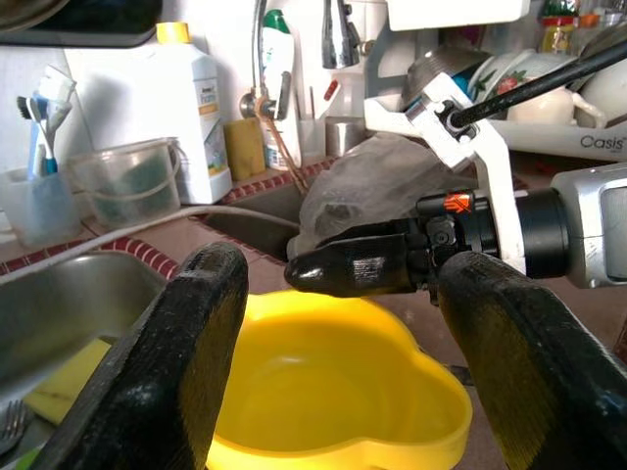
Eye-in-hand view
Prompt: hey which is further back, the surface at 286,106 or the surface at 467,409
Response: the surface at 286,106

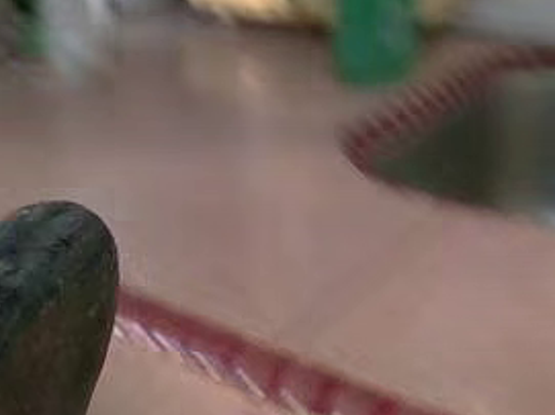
Prompt: hey which is further back, the surface at 353,268 or the surface at 316,156
Response: the surface at 316,156

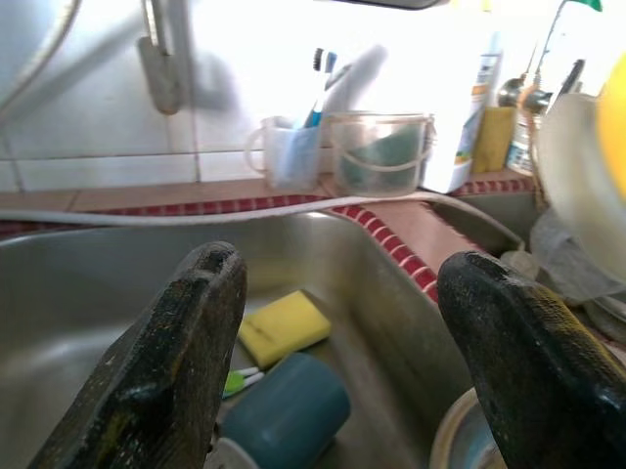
Prompt: hey which is further back, the surface at 519,152 or the surface at 362,186
Response: the surface at 519,152

